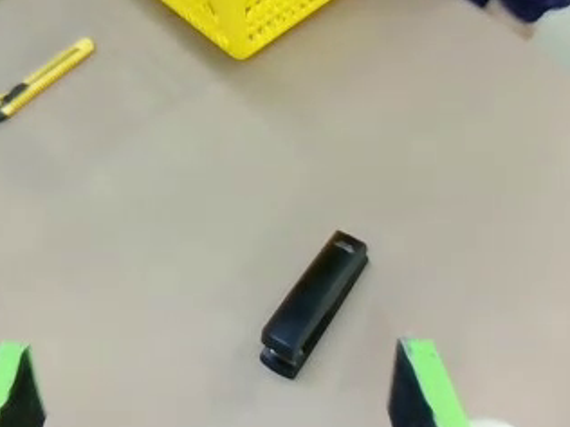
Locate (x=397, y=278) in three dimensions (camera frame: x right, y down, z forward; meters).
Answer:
(0.093, 0.054, 0.534)

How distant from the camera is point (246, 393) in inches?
19.64

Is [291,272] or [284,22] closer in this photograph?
[291,272]

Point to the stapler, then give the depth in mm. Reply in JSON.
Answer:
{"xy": [314, 303], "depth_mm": 486}

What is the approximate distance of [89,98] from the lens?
2.144 ft

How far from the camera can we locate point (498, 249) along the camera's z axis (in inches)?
21.20

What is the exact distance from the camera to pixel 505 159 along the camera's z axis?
1.898ft

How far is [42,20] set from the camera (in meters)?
0.721

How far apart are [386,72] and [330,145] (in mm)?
102

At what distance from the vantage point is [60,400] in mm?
503

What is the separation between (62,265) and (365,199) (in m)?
0.276

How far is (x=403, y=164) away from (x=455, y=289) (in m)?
0.126

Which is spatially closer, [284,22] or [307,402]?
[307,402]

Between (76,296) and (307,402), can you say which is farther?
(76,296)

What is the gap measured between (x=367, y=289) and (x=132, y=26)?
39.8cm

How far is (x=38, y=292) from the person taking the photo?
55.2 centimetres

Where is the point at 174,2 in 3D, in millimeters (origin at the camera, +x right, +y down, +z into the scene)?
(-116, -225, 665)

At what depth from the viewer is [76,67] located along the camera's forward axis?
67.8 centimetres
